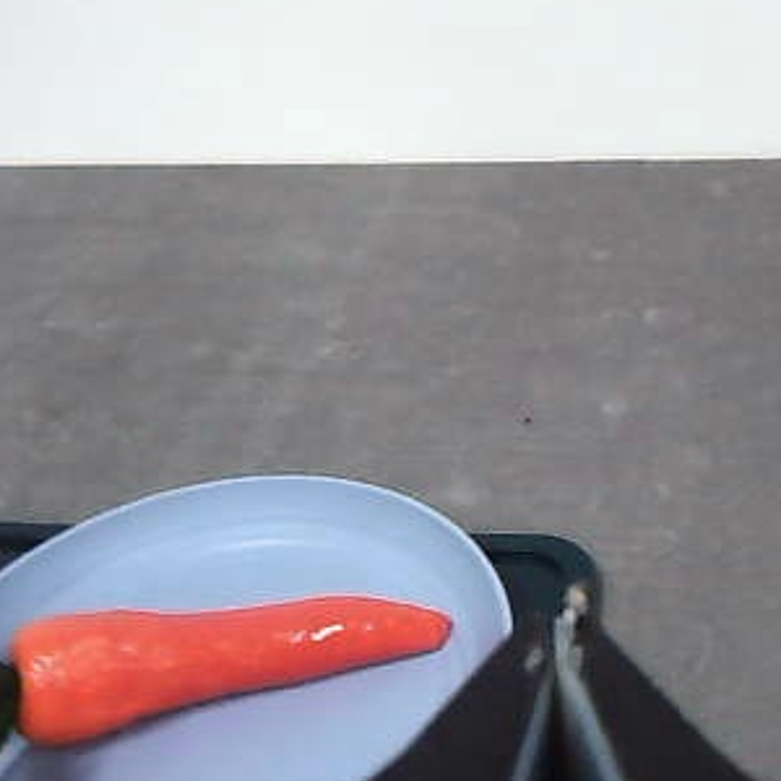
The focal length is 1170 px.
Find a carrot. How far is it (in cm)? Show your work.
Pixel: (222, 665)
Edge pixels: (18, 687), (450, 620)
Size in pixels = sqrt((450 - 18)^2 + (687 - 620)^2) = 437 px
Actual size ≈ 13.7 cm
Depth = focal length * actual size / size in pixels = 1170 * 13.7 / 437 = 36.7 cm
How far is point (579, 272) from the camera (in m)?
0.648
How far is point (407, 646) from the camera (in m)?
0.404
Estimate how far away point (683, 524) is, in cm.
47.4
